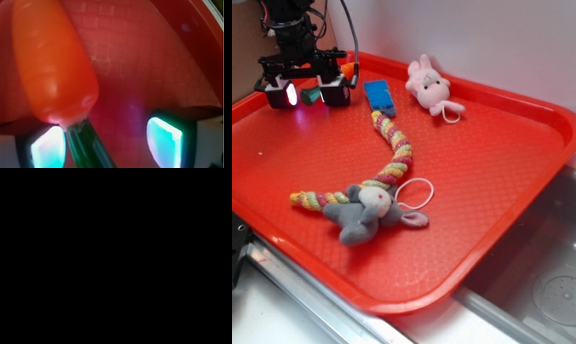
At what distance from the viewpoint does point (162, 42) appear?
89 millimetres

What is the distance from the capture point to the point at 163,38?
0.089 metres

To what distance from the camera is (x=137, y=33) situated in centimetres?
8.7

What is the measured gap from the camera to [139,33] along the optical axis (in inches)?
3.45

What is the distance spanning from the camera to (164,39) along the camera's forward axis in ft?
0.292

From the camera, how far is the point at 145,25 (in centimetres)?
8.8

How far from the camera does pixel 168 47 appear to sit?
8.9 centimetres
